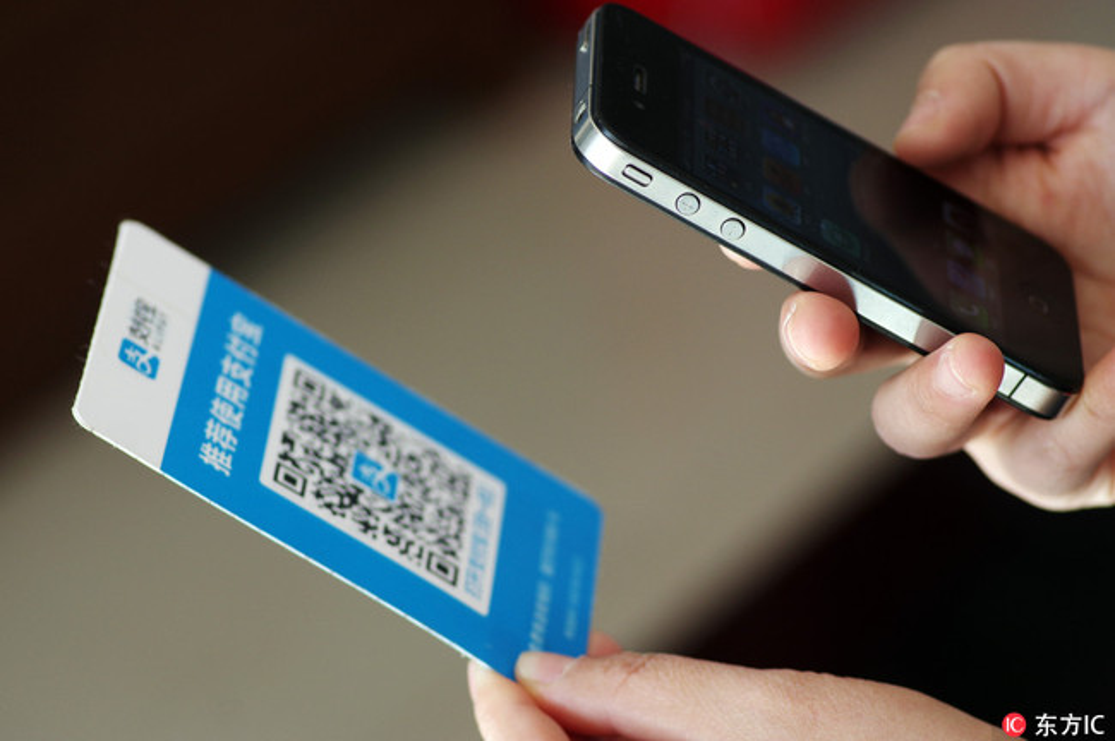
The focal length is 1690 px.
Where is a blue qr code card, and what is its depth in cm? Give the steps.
Position in the image: (337, 458)
Endpoints: (105, 309), (589, 623)
Apparent size = √((589 - 105)² + (623 - 309)²) = 577 px
Real size ≈ 9.1 cm
Distance = focal length × real size / apparent size = 1690 × 9.1 / 577 = 26.7 cm
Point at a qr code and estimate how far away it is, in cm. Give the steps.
Position in the image: (383, 482)
Endpoints: (277, 400), (493, 565)
Apparent size = √((493 - 277)² + (565 - 400)²) = 272 px
Real size ≈ 4.4 cm
Distance = focal length × real size / apparent size = 1690 × 4.4 / 272 = 27.3 cm
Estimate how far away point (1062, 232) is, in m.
0.331
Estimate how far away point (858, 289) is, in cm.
27.3
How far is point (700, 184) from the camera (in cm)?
26.1
